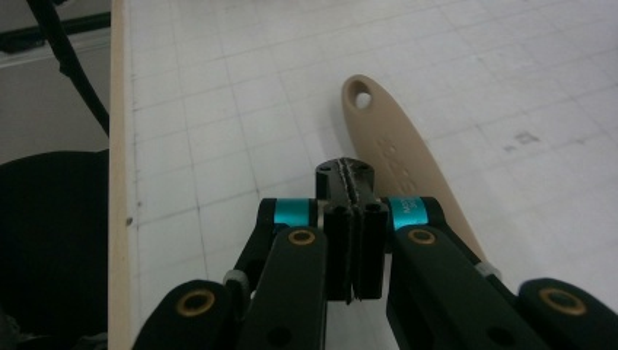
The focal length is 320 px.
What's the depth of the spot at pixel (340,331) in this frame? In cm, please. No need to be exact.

Approx. 10 cm.

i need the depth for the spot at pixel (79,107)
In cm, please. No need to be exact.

Approx. 103 cm.

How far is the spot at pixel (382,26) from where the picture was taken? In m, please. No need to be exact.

Approx. 0.17 m.

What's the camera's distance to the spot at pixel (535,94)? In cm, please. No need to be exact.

Approx. 14 cm.

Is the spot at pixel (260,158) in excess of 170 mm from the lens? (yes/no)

No.

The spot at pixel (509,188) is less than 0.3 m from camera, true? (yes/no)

Yes.

